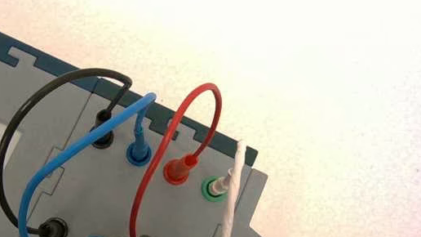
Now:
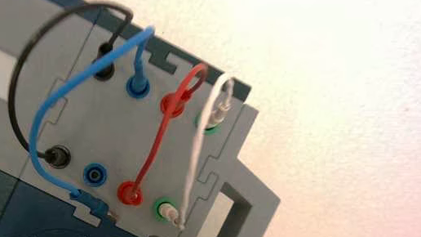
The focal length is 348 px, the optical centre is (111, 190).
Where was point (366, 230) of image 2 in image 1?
out of view
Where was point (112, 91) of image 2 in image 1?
[111, 159]
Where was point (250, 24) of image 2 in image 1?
[248, 90]
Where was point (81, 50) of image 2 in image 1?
[79, 118]
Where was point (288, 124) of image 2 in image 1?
[296, 188]
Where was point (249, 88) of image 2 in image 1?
[256, 153]
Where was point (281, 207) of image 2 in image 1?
out of view
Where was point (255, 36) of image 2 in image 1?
[254, 102]
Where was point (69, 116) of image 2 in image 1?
[66, 186]
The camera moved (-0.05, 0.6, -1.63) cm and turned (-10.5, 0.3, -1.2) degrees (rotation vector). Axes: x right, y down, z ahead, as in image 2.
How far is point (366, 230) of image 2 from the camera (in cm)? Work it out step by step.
In image 1: out of view, so can't triangulate
Estimated depth ≈ 30.0 cm
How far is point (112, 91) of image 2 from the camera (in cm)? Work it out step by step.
In image 1: (111, 159)
Lens distortion: small
With the camera's turn undone = (111, 159) rotated by (10.5, -0.3, 1.2) degrees = (110, 93)
Shift in x = 110 - 112 = -2 px, too small to triangulate
Estimated depth ≈ 20.0 cm
